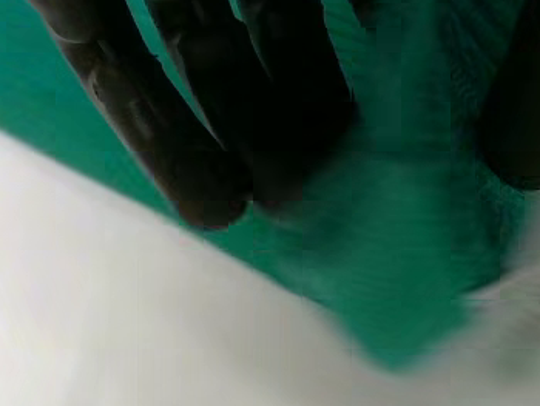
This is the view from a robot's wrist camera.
From the camera, how far is pixel [488, 380]?
Answer: 0.152 meters
Who's farther from the camera here, pixel [17, 76] or pixel [221, 403]?
Answer: pixel [17, 76]
Pixel [176, 303] is how far from the camera?
Answer: 0.218 meters
I'd like to know which is nearer the camera: pixel [51, 264] or pixel [280, 355].
Answer: pixel [280, 355]
